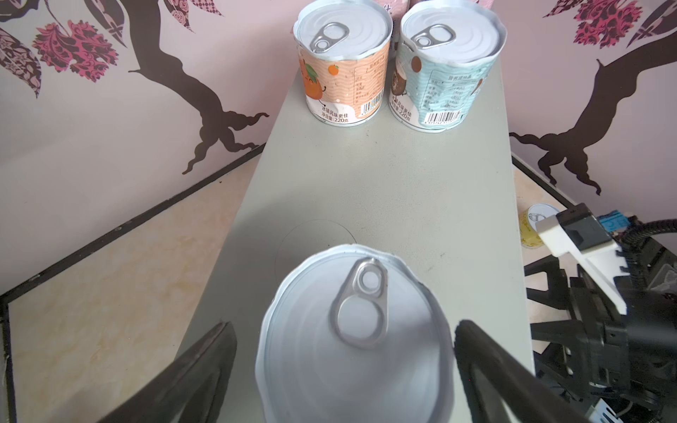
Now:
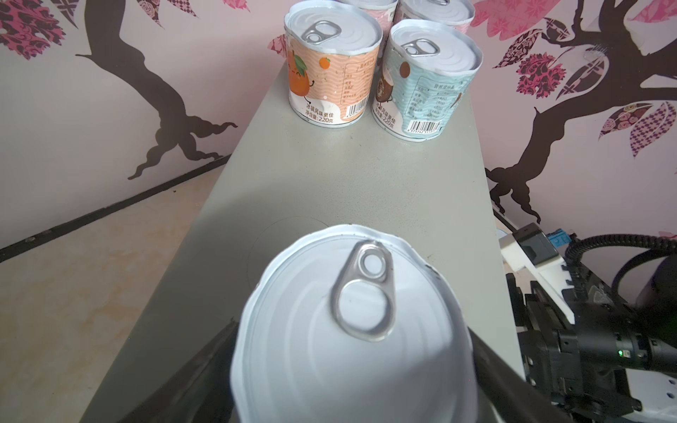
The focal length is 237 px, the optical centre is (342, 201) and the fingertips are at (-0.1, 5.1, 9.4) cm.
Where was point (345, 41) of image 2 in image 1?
[353, 43]
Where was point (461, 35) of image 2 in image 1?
[483, 10]
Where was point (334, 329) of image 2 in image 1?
[334, 338]
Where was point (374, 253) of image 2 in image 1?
[372, 270]
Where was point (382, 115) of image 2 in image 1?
[398, 108]
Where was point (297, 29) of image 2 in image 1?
[305, 38]
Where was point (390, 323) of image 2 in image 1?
[381, 334]
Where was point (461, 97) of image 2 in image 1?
[482, 82]
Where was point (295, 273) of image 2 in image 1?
[303, 289]
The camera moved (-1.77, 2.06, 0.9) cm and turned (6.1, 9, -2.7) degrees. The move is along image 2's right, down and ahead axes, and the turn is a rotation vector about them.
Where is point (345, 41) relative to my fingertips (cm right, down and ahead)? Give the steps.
Same point in image 1: (353, 43)
Lens distortion: small
With the camera's turn undone = (353, 43) rotated by (-6.1, -9, 2.7) degrees = (323, 77)
Shift in y = 77 - 41 = 36 px
Pixels from centre = 77 - 201 = -124 px
Depth = (focal length * move down - pixels from centre * move ahead) / shift = (237 * 2.06 - (-124) * 0.9) / 36 = (488.22 - (-111.6)) / 36 = 599.82 / 36 = 16.7 cm
Right of the camera ~ 0.2 cm
Down from the camera ~ -10.5 cm
From the fingertips = (right, down, depth) - fingertips = (0.2, -10.5, 16.7) - (-0.1, 5.1, 9.4) = (0.3, -15.6, 7.3) cm
Between the fingers? no
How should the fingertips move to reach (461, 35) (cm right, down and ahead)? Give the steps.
Same point in image 1: (483, 10)
Lens distortion: small
With the camera's turn undone = (483, 10) rotated by (-6.1, -9, 2.7) degrees = (436, 65)
Shift in y = 65 - 35 = 30 px
Pixels from centre = 65 - 201 = -136 px
Depth = (focal length * move down - pixels from centre * move ahead) / shift = (237 * 2.06 - (-136) * 0.9) / 30 = (488.22 - (-122.4)) / 30 = 610.62 / 30 = 20.4 cm
Right of the camera ~ 10.3 cm
Down from the camera ~ -13.4 cm
From the fingertips = (right, down, depth) - fingertips = (10.3, -13.4, 20.4) - (-0.1, 5.1, 9.4) = (10.4, -18.5, 11.0) cm
Between the fingers? no
